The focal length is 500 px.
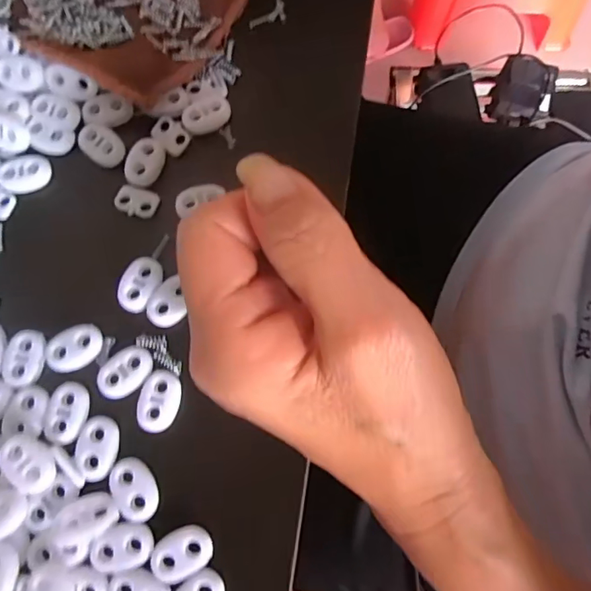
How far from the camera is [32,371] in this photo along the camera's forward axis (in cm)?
20.3

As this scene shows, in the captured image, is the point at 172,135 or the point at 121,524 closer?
the point at 121,524

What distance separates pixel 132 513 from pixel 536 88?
0.723m

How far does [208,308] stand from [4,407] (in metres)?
0.118

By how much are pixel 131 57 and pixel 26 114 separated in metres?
0.055

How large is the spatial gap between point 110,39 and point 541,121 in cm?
63.0

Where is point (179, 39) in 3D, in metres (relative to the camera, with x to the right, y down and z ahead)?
(-0.056, -0.122, 0.241)

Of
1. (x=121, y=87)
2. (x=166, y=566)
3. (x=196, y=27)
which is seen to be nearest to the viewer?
(x=166, y=566)

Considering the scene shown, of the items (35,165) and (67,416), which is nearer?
(67,416)

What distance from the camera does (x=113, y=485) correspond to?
19.0 cm

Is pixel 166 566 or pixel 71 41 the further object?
pixel 71 41

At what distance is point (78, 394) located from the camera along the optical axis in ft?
0.656

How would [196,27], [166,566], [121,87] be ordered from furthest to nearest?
[196,27]
[121,87]
[166,566]

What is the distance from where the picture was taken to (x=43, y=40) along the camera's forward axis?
0.236 m

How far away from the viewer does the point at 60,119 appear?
0.747 ft

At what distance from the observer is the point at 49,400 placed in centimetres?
19.9

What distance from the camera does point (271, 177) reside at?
0.141 m

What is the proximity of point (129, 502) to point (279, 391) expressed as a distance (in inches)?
3.72

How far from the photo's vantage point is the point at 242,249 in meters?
0.143

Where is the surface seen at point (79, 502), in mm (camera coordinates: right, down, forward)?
(-81, 77, 188)

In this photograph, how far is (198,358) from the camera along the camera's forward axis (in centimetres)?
13.8

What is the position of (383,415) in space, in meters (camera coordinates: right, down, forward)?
(0.023, 0.032, 0.133)

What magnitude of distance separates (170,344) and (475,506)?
12.7cm
